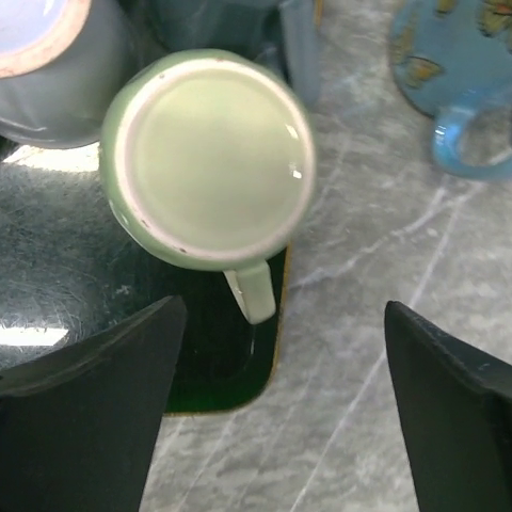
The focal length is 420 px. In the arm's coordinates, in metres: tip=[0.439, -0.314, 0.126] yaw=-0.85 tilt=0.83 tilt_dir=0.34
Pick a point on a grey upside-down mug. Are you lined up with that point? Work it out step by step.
Grey upside-down mug: pixel (24, 64)
Spot straight below the gripper: (256, 290)
Gap right in the picture ~ -0.077 m
Gap up in the picture ~ 0.077 m
Picture right, in the arm's axes = (cos(yaw), sin(yaw)) = (cos(-0.85), sin(-0.85)) = (0.660, -0.751)
Picture up, in the arm's axes = (-sin(yaw), cos(yaw)) = (0.751, 0.660)
Move = gap right * picture right + gap up * picture up = -0.077 * (0.660, -0.751) + 0.077 * (0.751, 0.660) = (0.007, 0.109) m
Target = tip + move = (0.439, -0.314) + (0.007, 0.109) = (0.446, -0.205) m
Length of the move = sqrt(0.007**2 + 0.109**2) = 0.109 m
Lined up (within 0.02 m)? 0.109 >= 0.02, so no
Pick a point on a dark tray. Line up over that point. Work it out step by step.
Dark tray: pixel (216, 379)
Spot straight below the gripper: (256, 290)
Gap right in the picture ~ -0.005 m
Gap up in the picture ~ -0.068 m
Picture right, in the arm's axes = (cos(yaw), sin(yaw)) = (cos(-0.85), sin(-0.85)) = (0.660, -0.751)
Picture up, in the arm's axes = (-sin(yaw), cos(yaw)) = (0.751, 0.660)
Move = gap right * picture right + gap up * picture up = -0.005 * (0.660, -0.751) + (-0.068) * (0.751, 0.660) = (-0.054, -0.041) m
Target = tip + move = (0.439, -0.314) + (-0.054, -0.041) = (0.385, -0.355) m
Length of the move = sqrt((-0.054)**2 + (-0.041)**2) = 0.068 m
Already lined up (within 0.02 m)? 0.068 >= 0.02, so no
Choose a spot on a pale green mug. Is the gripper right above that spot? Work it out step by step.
Pale green mug: pixel (210, 160)
Spot straight below the gripper: (256, 290)
Gap right in the picture ~ -0.022 m
Gap up in the picture ~ 0.052 m
Picture right, in the arm's axes = (cos(yaw), sin(yaw)) = (cos(-0.85), sin(-0.85)) = (0.660, -0.751)
Picture up, in the arm's axes = (-sin(yaw), cos(yaw)) = (0.751, 0.660)
Move = gap right * picture right + gap up * picture up = -0.022 * (0.660, -0.751) + 0.052 * (0.751, 0.660) = (0.025, 0.051) m
Target = tip + move = (0.439, -0.314) + (0.025, 0.051) = (0.464, -0.263) m
Length of the move = sqrt(0.025**2 + 0.051**2) = 0.057 m
Lined up (within 0.02 m)? 0.057 >= 0.02, so no
